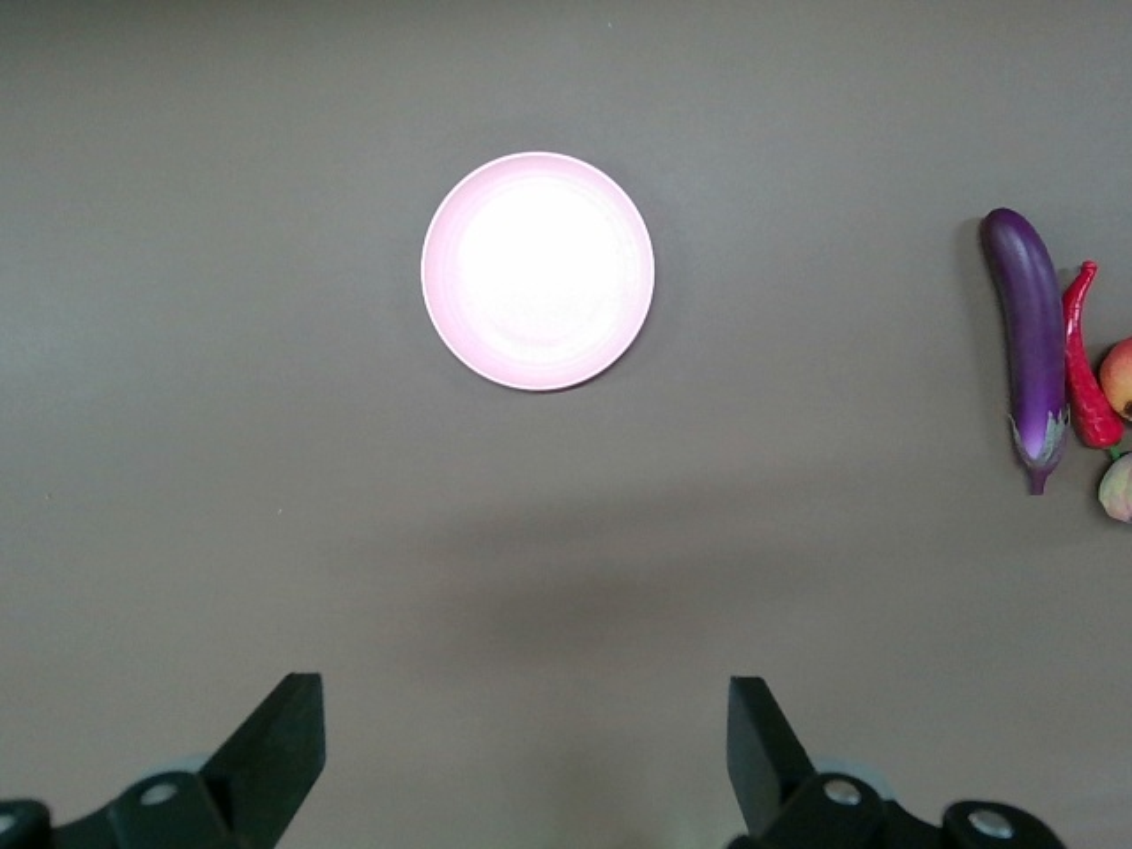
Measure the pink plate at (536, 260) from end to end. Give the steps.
Real span ~ 19.9 cm
Endpoints: (537, 152), (537, 390)
Apparent span = 390 - 152 = 238 px
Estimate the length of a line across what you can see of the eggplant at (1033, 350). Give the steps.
Real span ~ 22.3 cm
Endpoints: (1010, 208), (1053, 468)
Apparent span = sqrt((1053 - 1010)**2 + (468 - 208)**2) = 264 px
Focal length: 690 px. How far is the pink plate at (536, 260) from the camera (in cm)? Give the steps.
Depth = focal length * real span / apparent span = 690 * 19.9 / 238 = 57.7 cm
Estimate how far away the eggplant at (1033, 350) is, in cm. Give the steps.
Depth = focal length * real span / apparent span = 690 * 22.3 / 264 = 58.3 cm
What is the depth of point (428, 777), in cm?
67.2
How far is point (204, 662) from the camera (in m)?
0.663
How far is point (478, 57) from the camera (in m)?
0.579
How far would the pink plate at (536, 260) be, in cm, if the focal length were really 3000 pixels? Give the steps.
Depth = focal length * real span / apparent span = 3000 * 19.9 / 238 = 250.8 cm
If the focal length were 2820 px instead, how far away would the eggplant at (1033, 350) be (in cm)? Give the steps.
Depth = focal length * real span / apparent span = 2820 * 22.3 / 264 = 238.2 cm
